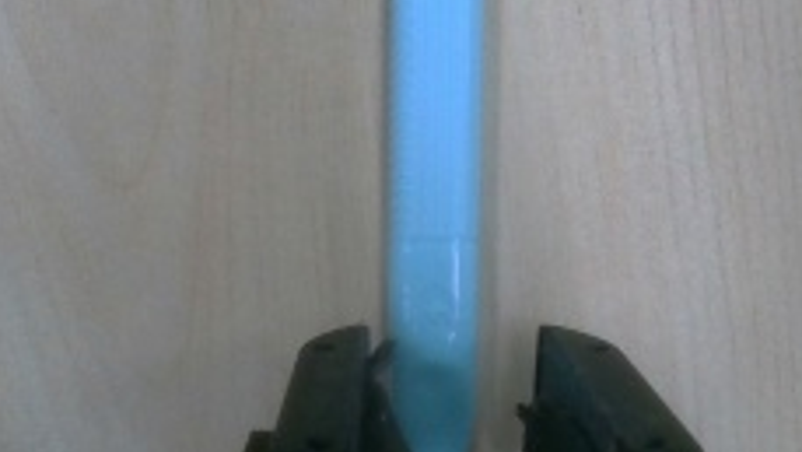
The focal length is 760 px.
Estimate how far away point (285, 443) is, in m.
0.07
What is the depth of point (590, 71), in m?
0.11
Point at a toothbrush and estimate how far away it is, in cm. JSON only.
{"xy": [418, 218], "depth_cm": 11.4}
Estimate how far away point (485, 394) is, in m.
0.12
